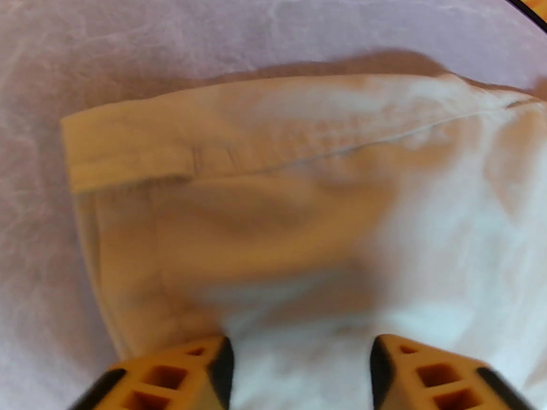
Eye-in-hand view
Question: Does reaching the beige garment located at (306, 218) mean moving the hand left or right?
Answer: right

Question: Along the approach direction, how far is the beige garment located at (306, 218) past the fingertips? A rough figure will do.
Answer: 0.03 meters

